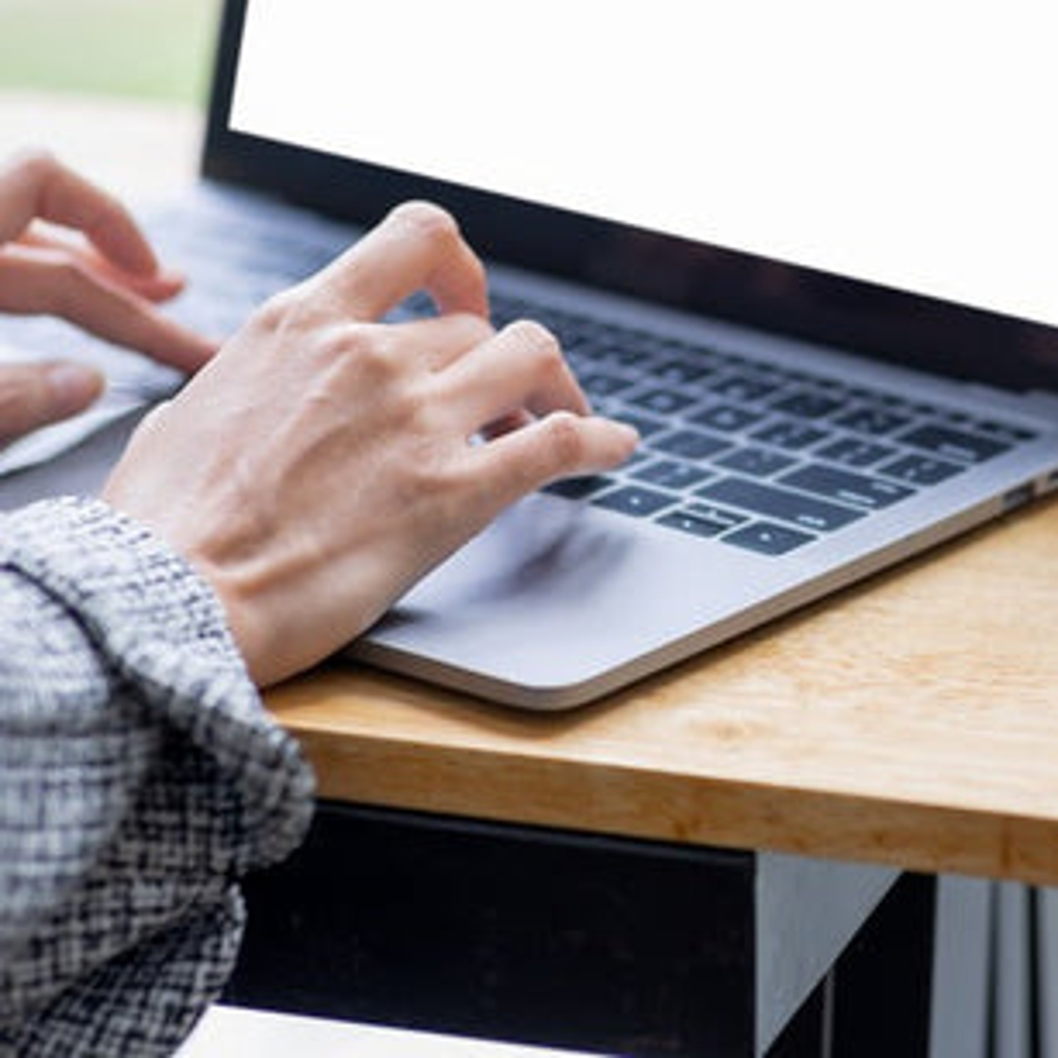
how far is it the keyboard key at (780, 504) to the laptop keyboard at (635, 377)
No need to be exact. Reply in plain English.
As the crow flies, the keyboard key at (780, 504) to the laptop keyboard at (635, 377) is 0.08 metres.

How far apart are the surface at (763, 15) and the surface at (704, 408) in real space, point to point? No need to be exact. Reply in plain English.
The surface at (763, 15) and the surface at (704, 408) are 0.10 metres apart.

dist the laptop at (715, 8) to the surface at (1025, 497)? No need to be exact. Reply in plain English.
The distance of the laptop at (715, 8) from the surface at (1025, 497) is about 0.15 metres.

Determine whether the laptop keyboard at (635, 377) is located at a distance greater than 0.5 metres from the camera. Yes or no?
Yes.

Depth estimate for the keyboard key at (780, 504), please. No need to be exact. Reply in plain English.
The depth of the keyboard key at (780, 504) is 1.01 metres.

